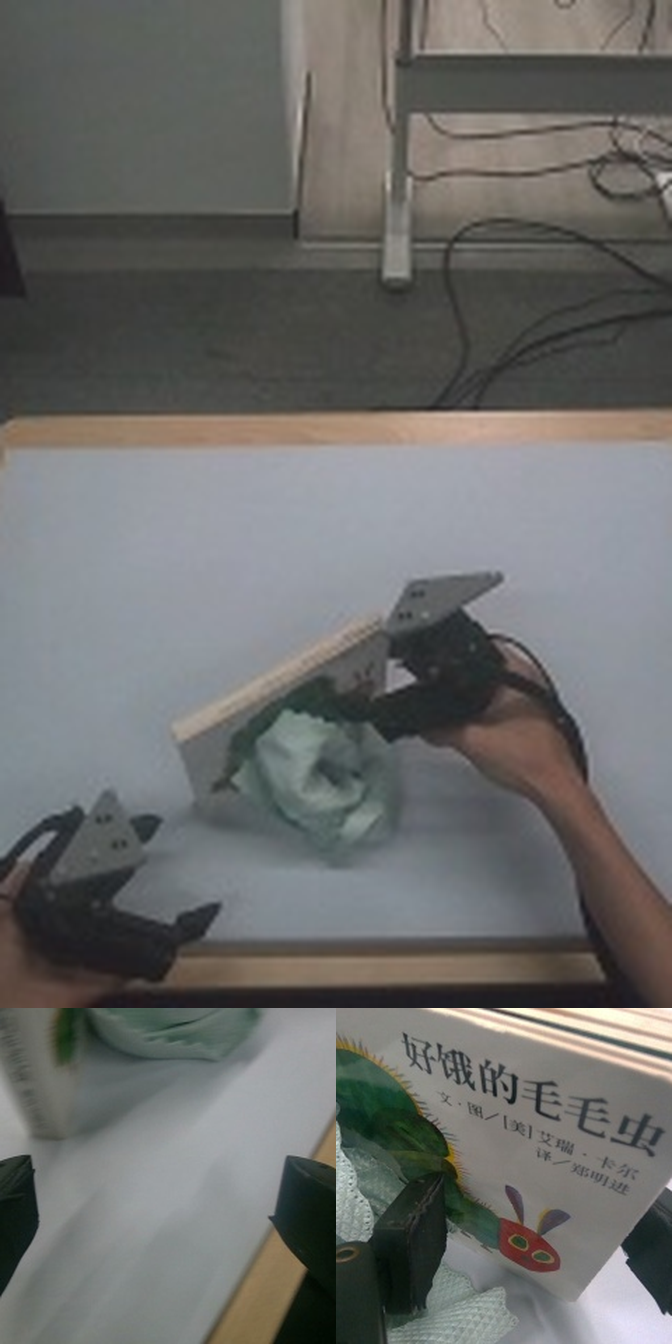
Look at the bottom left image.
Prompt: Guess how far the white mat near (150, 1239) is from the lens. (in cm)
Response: About 12.1 cm.

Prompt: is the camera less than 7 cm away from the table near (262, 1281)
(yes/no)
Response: No

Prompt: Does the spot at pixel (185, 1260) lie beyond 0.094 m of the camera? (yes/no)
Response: Yes

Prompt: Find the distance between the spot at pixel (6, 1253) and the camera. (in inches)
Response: The spot at pixel (6, 1253) sits about 2.9 in away.

